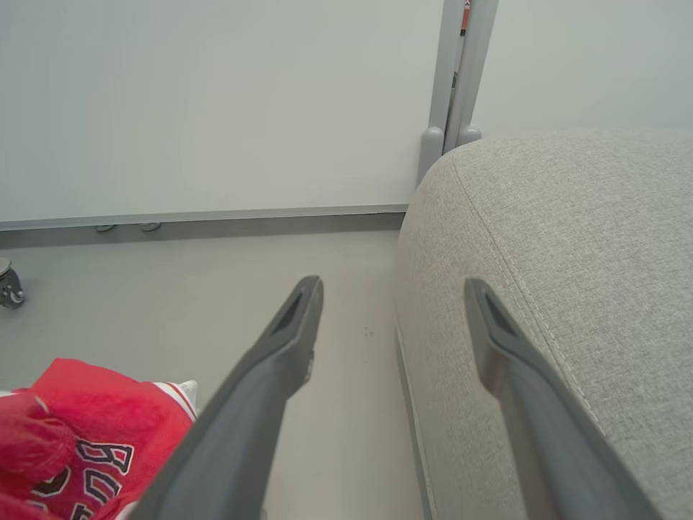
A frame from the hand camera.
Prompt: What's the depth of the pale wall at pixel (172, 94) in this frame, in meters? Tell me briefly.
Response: I'd say 0.560 m.

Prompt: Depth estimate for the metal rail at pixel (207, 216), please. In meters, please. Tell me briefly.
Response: Its depth is about 0.715 m.

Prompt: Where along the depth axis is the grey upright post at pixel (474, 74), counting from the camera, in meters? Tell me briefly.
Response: 0.559 m, roughly.

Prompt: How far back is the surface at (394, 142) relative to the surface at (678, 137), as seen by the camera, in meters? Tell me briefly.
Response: Roughly 0.321 m farther from the camera.

